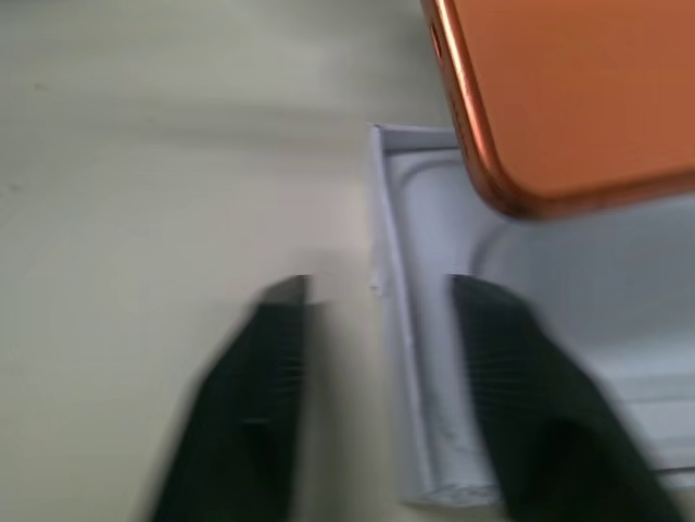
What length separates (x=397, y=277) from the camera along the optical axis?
9.5 cm

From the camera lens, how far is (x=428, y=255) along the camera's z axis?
0.334 feet

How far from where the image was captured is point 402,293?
0.091 m

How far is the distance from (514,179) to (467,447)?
0.051m

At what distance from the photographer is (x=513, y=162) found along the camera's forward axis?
74 mm

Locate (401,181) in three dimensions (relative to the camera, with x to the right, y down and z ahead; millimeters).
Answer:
(15, -20, 110)

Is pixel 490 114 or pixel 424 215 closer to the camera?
pixel 490 114

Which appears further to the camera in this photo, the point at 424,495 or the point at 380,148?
the point at 380,148

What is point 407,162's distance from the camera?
0.112 meters

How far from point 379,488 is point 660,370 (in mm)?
66

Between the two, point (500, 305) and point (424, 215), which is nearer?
point (500, 305)

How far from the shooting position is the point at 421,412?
0.082 meters

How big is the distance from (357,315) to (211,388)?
0.049 meters

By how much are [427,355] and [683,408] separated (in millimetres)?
56

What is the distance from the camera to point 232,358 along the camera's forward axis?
71 millimetres

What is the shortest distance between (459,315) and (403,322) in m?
0.014

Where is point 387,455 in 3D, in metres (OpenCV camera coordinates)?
(0.010, 0.043, 0.094)

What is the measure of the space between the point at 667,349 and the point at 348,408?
0.237ft

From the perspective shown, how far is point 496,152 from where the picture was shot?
74mm

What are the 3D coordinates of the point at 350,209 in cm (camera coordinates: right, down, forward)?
(0.2, -1.5, 12.5)

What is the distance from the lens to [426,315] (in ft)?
0.309
